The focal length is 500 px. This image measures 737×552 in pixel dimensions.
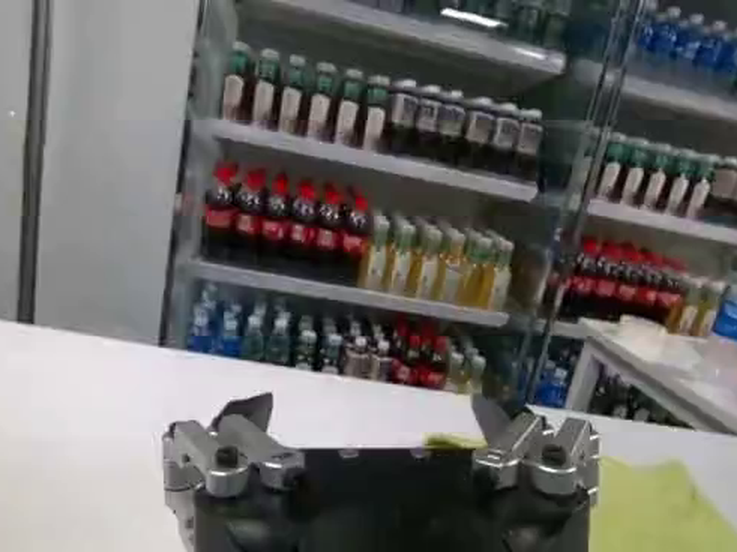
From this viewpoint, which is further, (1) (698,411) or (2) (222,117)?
(2) (222,117)

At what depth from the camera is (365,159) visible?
4.209 ft

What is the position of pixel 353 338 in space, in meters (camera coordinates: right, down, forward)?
(-0.044, 0.176, 1.404)

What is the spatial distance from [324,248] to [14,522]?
1.039 meters

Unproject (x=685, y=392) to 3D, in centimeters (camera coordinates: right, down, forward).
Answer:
(57.8, 21.3, 92.5)

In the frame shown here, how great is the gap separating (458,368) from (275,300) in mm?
576

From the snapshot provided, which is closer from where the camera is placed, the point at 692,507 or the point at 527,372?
the point at 692,507

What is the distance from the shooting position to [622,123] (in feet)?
5.137

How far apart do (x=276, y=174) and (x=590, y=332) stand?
3.229ft

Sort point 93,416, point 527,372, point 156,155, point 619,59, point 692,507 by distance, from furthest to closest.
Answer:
point 156,155 → point 527,372 → point 619,59 → point 692,507 → point 93,416

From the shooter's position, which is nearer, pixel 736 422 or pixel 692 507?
pixel 692 507

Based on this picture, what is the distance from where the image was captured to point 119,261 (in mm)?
1772

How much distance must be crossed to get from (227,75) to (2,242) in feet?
3.730

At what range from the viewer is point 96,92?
1.658 metres

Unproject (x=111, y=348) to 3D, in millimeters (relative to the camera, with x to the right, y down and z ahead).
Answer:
(-303, 86, 567)

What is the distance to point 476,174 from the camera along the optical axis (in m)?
1.363

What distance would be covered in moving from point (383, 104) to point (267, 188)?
0.378 metres

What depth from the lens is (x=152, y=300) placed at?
1817mm

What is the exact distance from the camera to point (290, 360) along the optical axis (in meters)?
1.384

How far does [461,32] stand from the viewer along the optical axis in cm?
130.0

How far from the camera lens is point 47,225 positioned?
5.653ft

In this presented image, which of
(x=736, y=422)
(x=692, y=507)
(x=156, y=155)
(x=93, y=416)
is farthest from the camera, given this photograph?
(x=156, y=155)

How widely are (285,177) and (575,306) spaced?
931 mm
